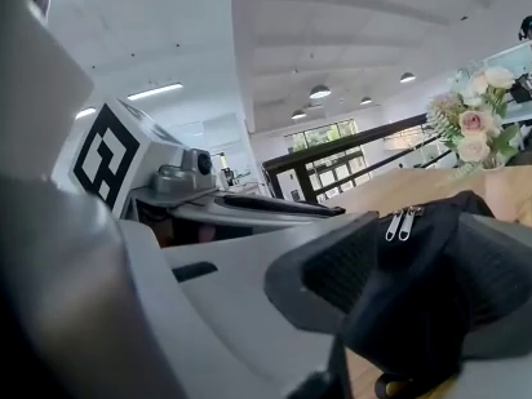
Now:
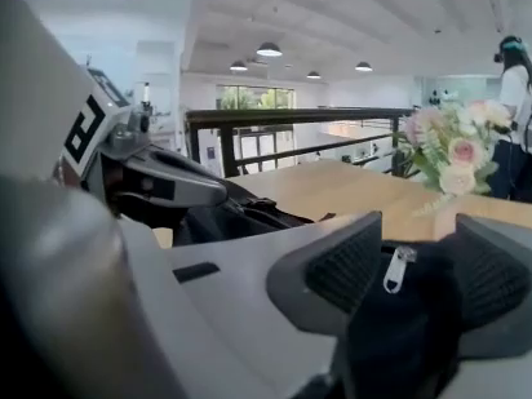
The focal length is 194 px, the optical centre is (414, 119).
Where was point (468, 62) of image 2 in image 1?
[504, 36]
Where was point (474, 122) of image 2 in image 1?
[477, 93]
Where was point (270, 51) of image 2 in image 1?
[320, 92]
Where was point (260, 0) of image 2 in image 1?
[296, 53]
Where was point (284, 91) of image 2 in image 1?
[345, 122]
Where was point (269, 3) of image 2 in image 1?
[304, 52]
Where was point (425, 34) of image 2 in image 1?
[454, 25]
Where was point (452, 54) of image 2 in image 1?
[487, 35]
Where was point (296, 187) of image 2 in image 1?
[368, 198]
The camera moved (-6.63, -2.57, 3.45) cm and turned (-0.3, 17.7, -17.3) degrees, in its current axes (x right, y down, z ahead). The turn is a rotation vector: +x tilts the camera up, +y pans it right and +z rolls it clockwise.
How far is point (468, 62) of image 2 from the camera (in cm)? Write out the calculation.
In image 1: (504, 36)
Lens distortion: too large to triangulate
Estimated depth ≈ 578.1 cm
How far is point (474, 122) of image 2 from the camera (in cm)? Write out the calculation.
In image 1: (477, 93)
Lens distortion: small
Without the rotation = (477, 93) rotated by (0.3, -17.7, 17.3) degrees = (421, 104)
Shift in x = 421 − 474 = -53 px
Pixels from centre = 421 − 414 = 7 px
Depth = (focal length × move right − pixels from centre × move ahead) / shift = (194 × (-6.63) − 7 × 3.45) / (-53) = (-1286.22 − 24.15) / (-53) = -1310.37 / (-53) = 24.7 cm
